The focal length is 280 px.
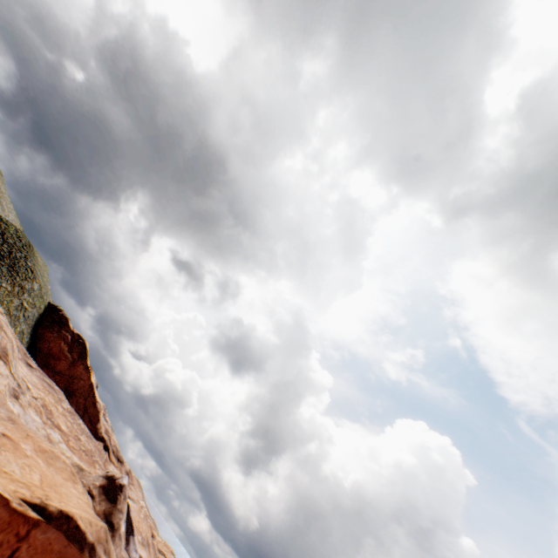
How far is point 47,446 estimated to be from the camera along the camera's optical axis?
13.2m

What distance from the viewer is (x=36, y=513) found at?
28.2 ft

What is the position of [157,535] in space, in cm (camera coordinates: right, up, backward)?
(-1729, -3650, -3966)

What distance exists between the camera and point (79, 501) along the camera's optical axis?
11.5 m

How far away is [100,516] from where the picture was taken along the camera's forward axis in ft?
70.2

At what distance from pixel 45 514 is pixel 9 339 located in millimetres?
15110

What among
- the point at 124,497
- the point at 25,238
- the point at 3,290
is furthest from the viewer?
the point at 25,238

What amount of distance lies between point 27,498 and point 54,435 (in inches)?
876

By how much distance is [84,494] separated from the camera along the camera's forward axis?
42.2ft

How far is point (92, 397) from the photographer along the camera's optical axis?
48.0m

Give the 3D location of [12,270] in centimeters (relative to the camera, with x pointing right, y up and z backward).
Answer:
(-3950, 123, -4138)

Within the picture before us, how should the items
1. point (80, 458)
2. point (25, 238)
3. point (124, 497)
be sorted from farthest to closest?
point (25, 238), point (80, 458), point (124, 497)

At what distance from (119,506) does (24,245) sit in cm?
4583

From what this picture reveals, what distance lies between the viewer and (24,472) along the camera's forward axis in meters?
10.1

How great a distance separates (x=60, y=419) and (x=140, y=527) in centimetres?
1451

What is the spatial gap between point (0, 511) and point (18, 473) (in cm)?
234

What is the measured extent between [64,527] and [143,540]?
95.3 ft

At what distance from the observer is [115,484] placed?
78.7 ft

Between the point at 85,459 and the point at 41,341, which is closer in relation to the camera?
the point at 85,459

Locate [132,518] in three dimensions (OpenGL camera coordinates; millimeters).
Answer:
(-15385, -25064, -29219)

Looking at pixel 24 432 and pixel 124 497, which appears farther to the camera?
pixel 124 497

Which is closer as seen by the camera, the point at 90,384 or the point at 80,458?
the point at 80,458

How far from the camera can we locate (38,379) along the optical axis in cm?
3195
